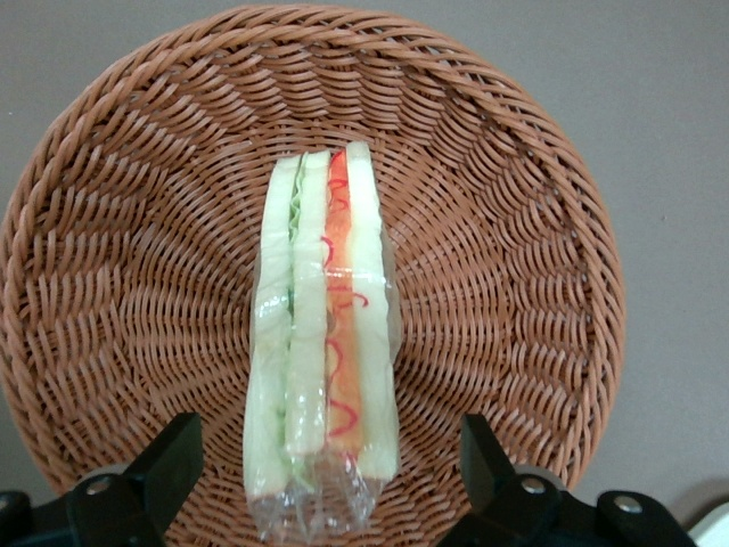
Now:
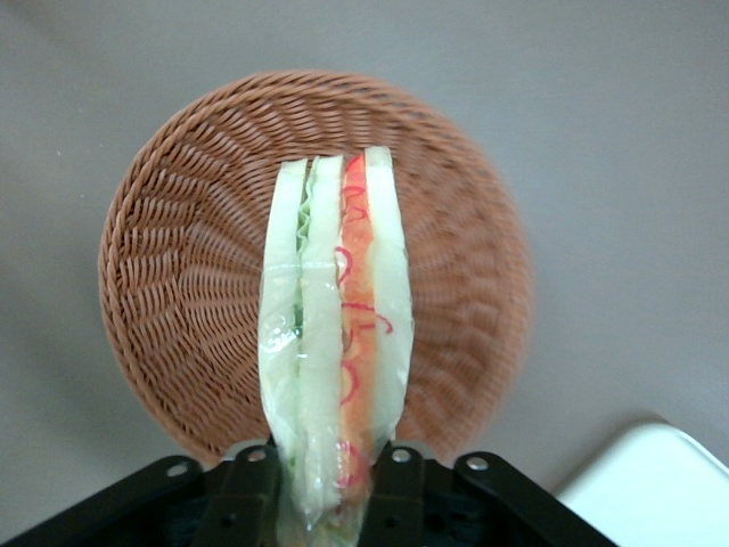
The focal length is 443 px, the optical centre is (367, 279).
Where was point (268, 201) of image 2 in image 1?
[251, 198]
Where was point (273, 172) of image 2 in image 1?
[260, 160]
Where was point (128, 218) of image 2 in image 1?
[40, 216]
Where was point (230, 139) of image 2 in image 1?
[200, 108]
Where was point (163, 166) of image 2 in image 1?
[97, 142]
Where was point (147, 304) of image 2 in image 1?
[70, 342]
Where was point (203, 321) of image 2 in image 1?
[154, 364]
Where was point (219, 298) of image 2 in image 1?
[178, 332]
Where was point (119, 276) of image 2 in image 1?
[24, 302]
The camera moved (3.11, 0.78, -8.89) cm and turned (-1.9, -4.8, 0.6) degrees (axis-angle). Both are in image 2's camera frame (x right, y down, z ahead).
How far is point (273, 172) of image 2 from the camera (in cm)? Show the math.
Same point in image 1: (260, 160)
Lens distortion: small
Without the rotation = (260, 160) rotated by (1.9, 4.8, -0.6) degrees = (296, 147)
Shift in y = 147 − 172 = -25 px
Pixels from centre = 147 − 279 = -132 px
Depth = (focal length × move down − pixels from centre × move ahead) ÷ shift = (443 × 0.78 − (-132) × (-8.89)) ÷ (-25) = (345.54 − 1173.48) ÷ (-25) = -827.94 ÷ (-25) = 33.1 cm
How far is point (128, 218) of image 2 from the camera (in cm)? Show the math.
Same point in image 1: (40, 216)
Lens distortion: small
Without the rotation = (40, 216) rotated by (1.9, 4.8, -0.6) degrees = (92, 208)
Shift in x = 92 − 128 = -36 px
Pixels from centre = 92 − 367 = -275 px
Depth = (focal length × move right − pixels from centre × move ahead) ÷ shift = (443 × 3.11 − (-275) × (-8.89)) ÷ (-36) = (1377.73 − 2444.75) ÷ (-36) = -1067.02 ÷ (-36) = 29.6 cm
